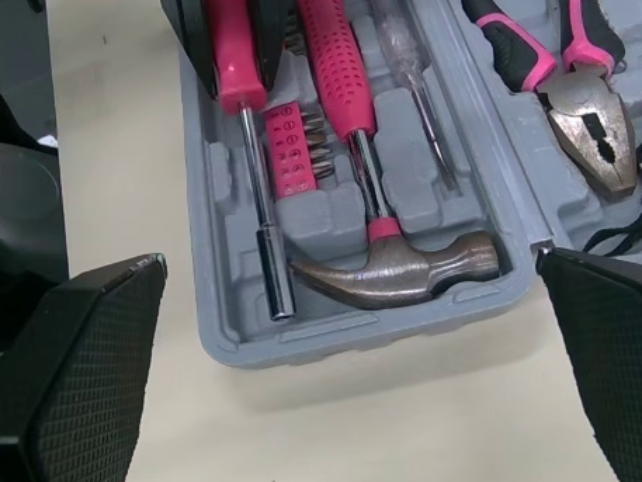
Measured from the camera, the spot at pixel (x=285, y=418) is 205 millimeters away.
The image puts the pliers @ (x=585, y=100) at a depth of 214 millimeters.
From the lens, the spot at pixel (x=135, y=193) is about 257 millimeters away.
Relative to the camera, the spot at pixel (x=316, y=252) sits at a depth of 213 millimeters.
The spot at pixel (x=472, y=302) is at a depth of 188 millimeters.
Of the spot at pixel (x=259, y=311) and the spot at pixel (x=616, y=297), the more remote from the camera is the spot at pixel (x=259, y=311).
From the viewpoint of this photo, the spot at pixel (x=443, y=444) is 192 millimeters away.
